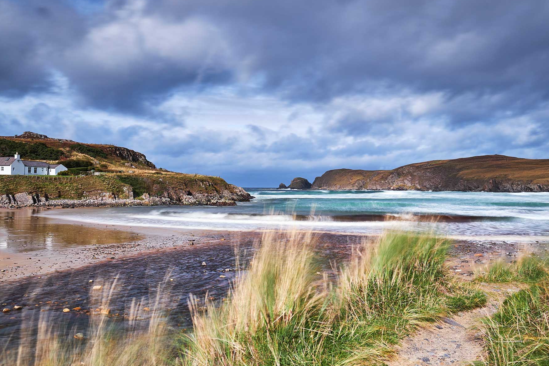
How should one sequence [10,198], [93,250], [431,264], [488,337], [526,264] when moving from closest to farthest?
[488,337] → [431,264] → [526,264] → [93,250] → [10,198]

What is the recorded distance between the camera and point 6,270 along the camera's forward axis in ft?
33.8

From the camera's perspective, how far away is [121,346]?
181 inches

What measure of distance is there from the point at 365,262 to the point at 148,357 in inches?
142

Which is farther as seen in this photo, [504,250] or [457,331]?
[504,250]

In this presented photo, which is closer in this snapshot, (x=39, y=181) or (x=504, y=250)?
(x=504, y=250)

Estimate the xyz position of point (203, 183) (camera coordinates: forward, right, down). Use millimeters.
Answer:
(53410, -10893, 116)

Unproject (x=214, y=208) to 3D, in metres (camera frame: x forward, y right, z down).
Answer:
(39.77, -6.78, 3.07)

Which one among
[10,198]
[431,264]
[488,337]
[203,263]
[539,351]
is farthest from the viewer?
[10,198]

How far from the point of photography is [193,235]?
17.8 meters

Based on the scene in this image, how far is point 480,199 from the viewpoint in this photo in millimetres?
54822

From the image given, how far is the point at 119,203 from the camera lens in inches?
1795

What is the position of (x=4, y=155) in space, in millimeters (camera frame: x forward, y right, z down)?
(82318, -61702, -6246)

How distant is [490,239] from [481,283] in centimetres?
1043

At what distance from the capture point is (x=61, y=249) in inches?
538

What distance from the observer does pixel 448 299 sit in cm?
547

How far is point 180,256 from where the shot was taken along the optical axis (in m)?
12.1

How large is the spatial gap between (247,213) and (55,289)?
2546 cm

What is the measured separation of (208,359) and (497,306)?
4.47 meters

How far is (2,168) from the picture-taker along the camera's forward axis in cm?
6256

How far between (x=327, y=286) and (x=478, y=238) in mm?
12671

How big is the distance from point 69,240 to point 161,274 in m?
9.03

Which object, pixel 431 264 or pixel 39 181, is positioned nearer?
pixel 431 264
